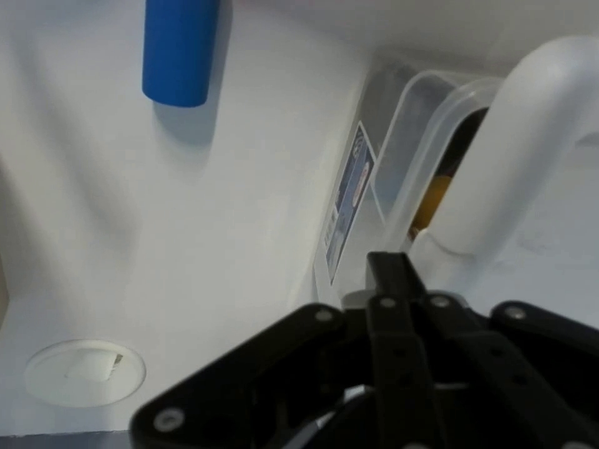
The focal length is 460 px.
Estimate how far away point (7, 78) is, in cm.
21.3
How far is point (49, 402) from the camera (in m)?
0.362
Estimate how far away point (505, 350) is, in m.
0.098
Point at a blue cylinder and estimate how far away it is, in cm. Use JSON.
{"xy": [178, 19], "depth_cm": 19.0}
